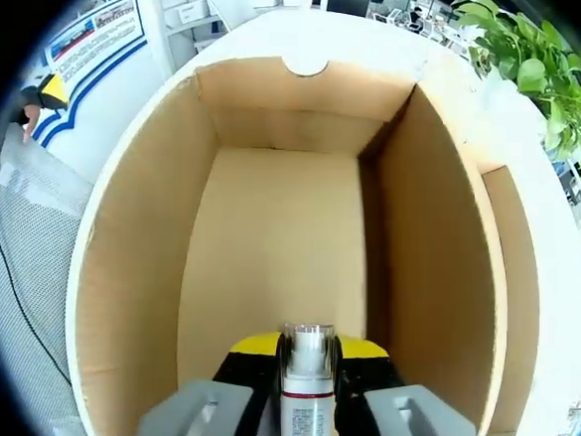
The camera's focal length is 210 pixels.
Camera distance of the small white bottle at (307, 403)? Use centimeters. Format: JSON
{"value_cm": 8}
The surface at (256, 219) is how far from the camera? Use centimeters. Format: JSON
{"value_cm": 15}
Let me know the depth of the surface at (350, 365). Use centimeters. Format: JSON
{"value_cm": 7}
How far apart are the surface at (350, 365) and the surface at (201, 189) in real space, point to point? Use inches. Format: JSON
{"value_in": 6}
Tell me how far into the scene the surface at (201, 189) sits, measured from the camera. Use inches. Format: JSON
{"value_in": 6}
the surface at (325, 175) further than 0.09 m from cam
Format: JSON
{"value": true}
